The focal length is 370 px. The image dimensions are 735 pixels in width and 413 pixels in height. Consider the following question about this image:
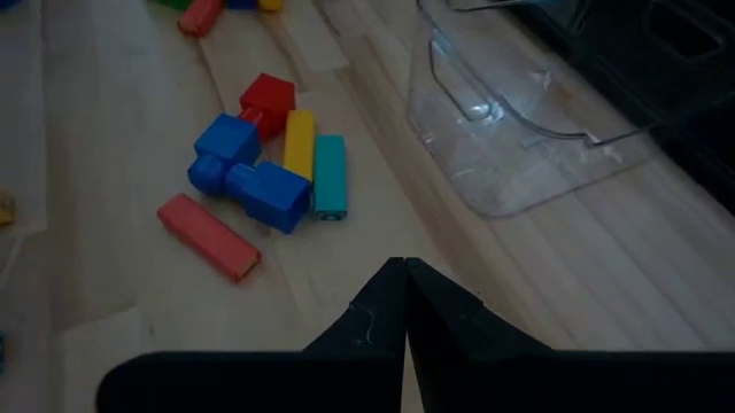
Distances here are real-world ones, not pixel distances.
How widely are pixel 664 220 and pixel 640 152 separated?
0.081 meters

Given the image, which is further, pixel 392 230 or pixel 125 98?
pixel 125 98

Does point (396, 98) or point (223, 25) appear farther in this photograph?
point (223, 25)

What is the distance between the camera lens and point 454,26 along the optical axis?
45.3 centimetres

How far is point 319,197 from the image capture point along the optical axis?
277mm

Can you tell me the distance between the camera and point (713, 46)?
0.321 meters

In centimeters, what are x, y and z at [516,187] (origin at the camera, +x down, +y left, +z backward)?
(-1.8, -12.6, -32.3)

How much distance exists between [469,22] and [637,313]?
0.373 meters

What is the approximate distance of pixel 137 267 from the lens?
0.810 ft

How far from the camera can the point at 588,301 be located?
10.69 inches

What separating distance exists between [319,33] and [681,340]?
0.429 meters

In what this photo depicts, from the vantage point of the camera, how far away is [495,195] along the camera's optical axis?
0.316 metres

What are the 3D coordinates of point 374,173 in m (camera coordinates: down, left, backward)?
(-0.029, -0.004, -0.314)

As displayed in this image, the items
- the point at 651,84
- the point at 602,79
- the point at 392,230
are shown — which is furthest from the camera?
the point at 602,79

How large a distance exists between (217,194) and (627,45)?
42.8 centimetres

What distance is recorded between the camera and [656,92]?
0.369 m

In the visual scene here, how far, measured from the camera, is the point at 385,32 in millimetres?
430
